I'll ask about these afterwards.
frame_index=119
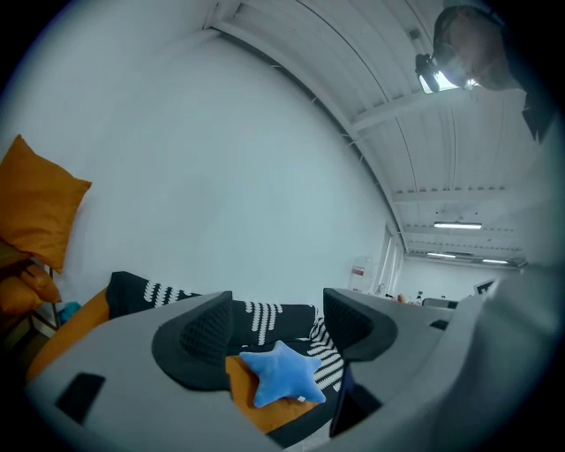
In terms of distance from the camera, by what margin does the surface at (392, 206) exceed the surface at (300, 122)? 137cm
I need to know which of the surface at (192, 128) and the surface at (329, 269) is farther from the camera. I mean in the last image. the surface at (329, 269)
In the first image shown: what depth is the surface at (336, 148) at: 141cm
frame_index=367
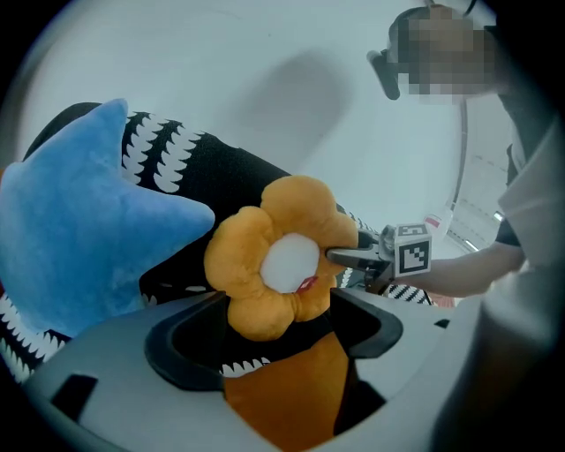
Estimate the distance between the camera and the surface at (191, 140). 17cm
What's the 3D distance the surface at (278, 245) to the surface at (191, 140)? 23cm
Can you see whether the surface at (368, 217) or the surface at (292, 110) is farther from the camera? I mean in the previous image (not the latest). the surface at (368, 217)
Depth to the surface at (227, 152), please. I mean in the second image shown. 21cm
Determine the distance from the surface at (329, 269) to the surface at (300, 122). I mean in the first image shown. 150cm
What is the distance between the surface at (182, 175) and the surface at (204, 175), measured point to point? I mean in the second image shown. 3cm
